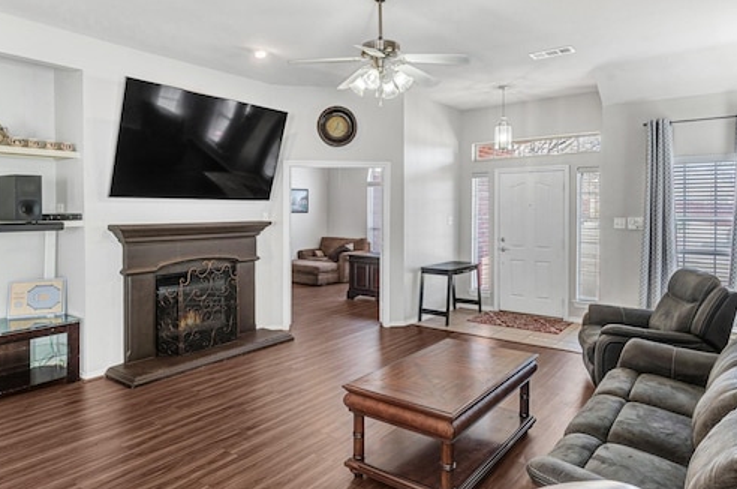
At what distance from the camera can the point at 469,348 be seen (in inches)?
137

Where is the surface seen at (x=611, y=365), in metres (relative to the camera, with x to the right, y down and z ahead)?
(1.71, 0.84, 3.61)

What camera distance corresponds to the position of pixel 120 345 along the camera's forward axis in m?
4.46

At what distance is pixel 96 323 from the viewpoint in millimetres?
4289

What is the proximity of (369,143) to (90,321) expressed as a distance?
11.3 feet

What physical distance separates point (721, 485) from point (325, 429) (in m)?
2.33

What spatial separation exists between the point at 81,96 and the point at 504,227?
5.21m

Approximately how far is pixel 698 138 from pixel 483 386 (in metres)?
4.07

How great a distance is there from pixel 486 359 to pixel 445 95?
156 inches

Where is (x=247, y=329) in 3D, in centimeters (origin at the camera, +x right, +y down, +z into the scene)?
(-132, 92, 551)

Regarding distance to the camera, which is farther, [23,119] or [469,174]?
[469,174]

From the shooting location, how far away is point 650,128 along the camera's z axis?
5272mm

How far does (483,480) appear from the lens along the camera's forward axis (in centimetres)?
274

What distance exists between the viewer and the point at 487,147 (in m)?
7.07

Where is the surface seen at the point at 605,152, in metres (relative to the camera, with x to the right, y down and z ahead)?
(2.66, -1.04, 5.64)

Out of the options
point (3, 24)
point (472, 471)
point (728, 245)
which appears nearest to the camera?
point (472, 471)

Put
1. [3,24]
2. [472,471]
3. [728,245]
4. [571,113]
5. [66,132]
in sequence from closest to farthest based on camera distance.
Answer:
[472,471]
[3,24]
[66,132]
[728,245]
[571,113]

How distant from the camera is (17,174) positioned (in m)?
4.02

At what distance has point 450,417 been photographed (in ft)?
7.86

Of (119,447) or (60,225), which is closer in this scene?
(119,447)

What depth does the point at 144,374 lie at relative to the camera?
4171mm

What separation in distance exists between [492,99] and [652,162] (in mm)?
2108

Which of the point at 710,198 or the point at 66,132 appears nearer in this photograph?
the point at 66,132
